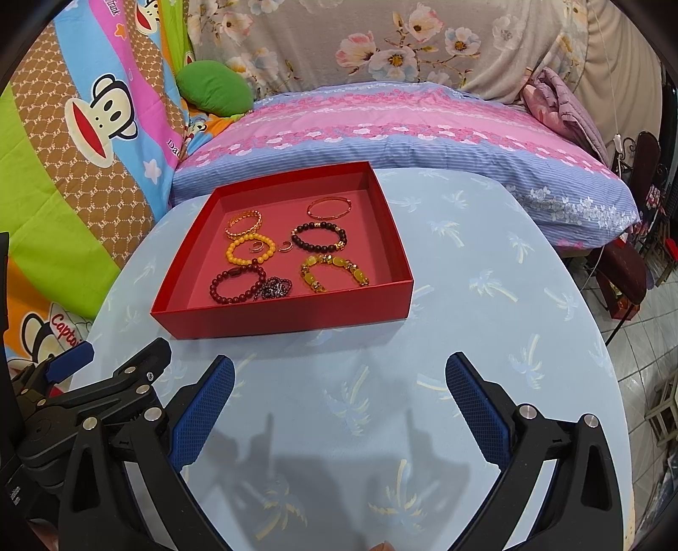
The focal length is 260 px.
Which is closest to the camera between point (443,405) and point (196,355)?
Point (443,405)
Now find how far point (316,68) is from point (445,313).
Around 119.9 centimeters
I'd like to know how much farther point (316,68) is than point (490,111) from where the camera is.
Around 16.0 centimeters
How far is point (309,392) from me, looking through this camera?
Around 19.7 centimeters
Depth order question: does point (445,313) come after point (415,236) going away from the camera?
Nope
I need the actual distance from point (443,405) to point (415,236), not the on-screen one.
Around 19.7 centimeters
